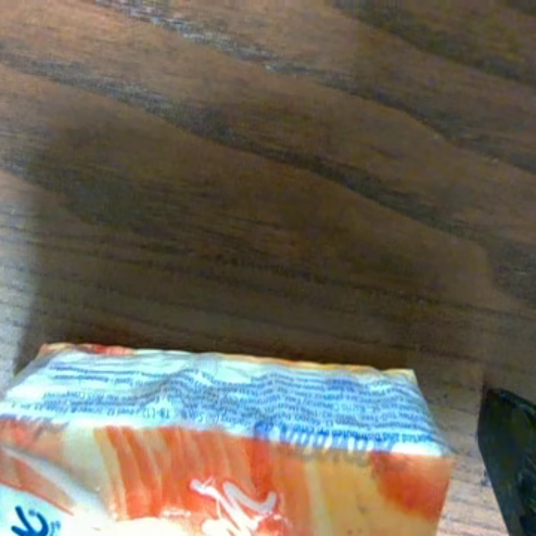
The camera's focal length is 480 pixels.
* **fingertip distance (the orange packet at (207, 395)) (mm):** 22
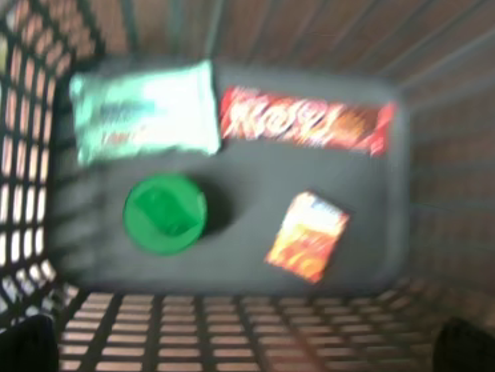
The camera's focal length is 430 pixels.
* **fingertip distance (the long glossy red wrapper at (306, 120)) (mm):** 356
